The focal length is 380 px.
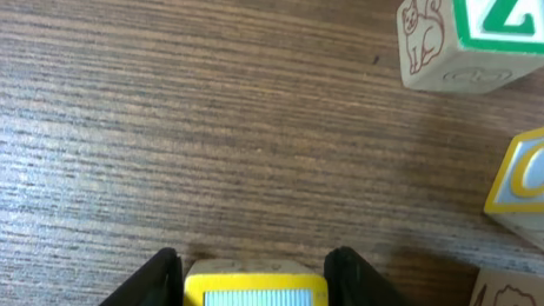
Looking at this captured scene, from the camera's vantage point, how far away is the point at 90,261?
10.7cm

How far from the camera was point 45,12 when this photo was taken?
118 millimetres

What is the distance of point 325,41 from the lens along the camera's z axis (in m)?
0.13

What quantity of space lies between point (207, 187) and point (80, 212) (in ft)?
0.12

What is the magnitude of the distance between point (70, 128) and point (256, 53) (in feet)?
0.20

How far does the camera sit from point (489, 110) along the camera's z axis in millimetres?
130

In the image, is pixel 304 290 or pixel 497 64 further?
pixel 497 64

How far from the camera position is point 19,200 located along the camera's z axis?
0.11 metres

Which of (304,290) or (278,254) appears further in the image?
(278,254)

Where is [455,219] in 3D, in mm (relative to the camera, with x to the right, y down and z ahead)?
(57, 21, 122)

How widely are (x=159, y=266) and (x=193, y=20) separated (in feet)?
0.26

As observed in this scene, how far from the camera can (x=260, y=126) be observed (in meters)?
0.12

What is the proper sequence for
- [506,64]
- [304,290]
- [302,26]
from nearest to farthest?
[304,290] → [506,64] → [302,26]

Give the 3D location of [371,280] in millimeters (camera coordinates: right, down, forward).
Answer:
(19, 25, 76)

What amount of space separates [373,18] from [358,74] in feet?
0.07

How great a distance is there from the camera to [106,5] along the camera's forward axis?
12.1 cm

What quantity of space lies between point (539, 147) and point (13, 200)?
0.15 meters

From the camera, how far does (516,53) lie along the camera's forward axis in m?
0.10

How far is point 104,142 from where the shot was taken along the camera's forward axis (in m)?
0.11

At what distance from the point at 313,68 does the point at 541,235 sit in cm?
8.3

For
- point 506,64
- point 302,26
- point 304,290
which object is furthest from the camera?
point 302,26

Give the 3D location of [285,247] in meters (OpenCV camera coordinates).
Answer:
(0.004, 0.028, 0.114)

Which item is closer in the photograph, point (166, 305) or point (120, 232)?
point (166, 305)
